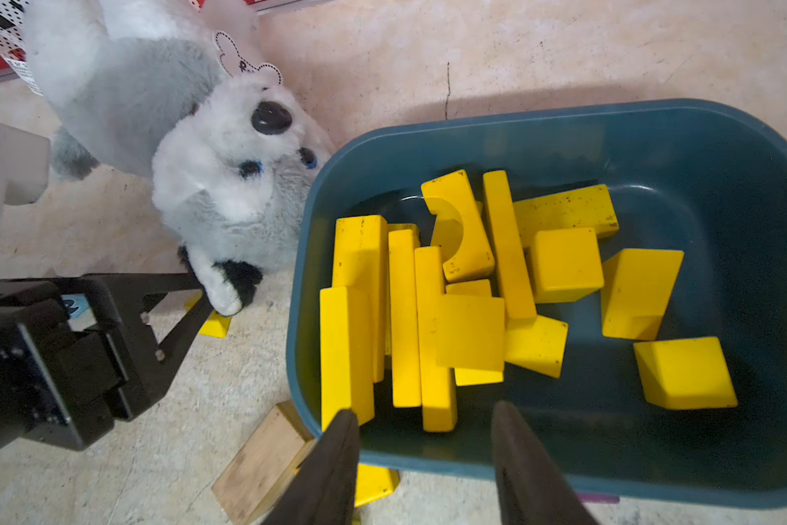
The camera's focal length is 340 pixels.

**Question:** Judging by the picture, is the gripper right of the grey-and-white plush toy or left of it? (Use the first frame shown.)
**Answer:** right

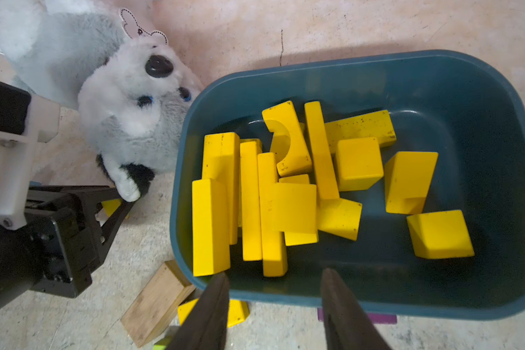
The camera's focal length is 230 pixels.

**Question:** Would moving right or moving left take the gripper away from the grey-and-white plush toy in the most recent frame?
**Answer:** right

